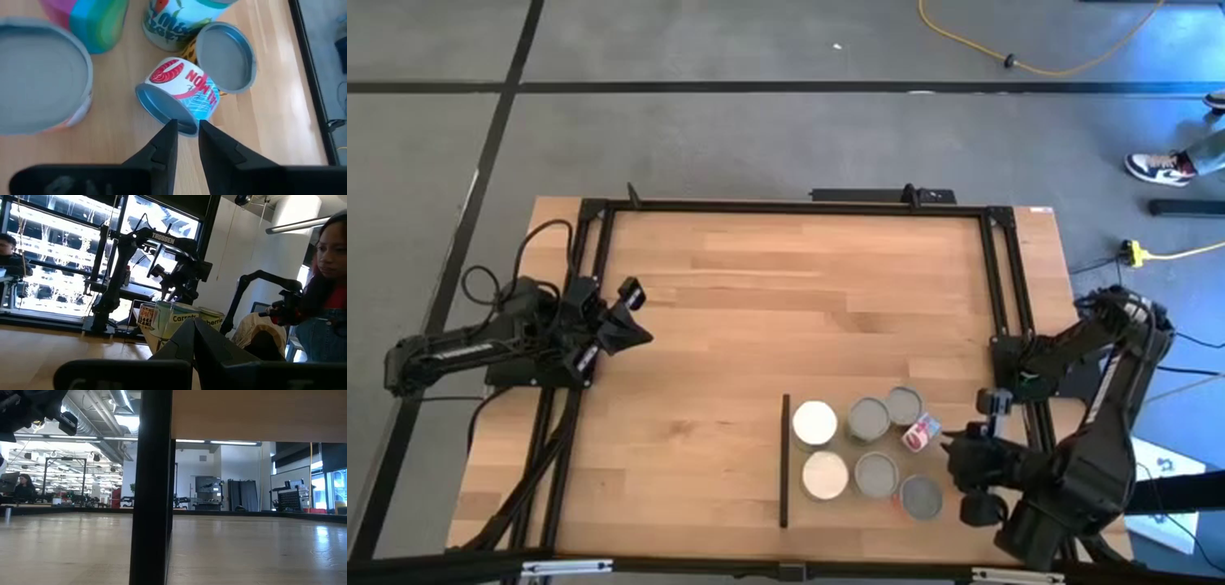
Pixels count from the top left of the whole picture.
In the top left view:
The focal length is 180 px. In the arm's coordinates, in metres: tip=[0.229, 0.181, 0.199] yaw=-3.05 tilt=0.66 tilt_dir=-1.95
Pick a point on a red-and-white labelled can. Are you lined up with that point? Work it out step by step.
Red-and-white labelled can: pixel (179, 100)
Spot straight below the gripper: (138, 133)
Error right in the picture ≈ -0.005 m (as if seen from straight overhead; perspective puts the point's pixel right of the landing spot)
Error up in the picture ≈ 0.018 m
Picture right, in the arm's axes = (cos(yaw), sin(yaw)) = (cos(-3.05), sin(-3.05)) = (-0.996, -0.091)
Picture up, in the arm's axes = (-sin(yaw), cos(yaw)) = (0.091, -0.996)
Move = error right × picture right + error up × picture up = -0.005 × (-0.996, -0.091) + 0.018 × (0.091, -0.996) = (0.007, -0.017) m
Target = tip + move = (0.229, 0.181) + (0.007, -0.017) = (0.236, 0.164) m
Length of the move = √(0.007² + (-0.017)²) = 0.018 m
Lined up (within 0.02 m)? 0.018 < 0.02, so yes
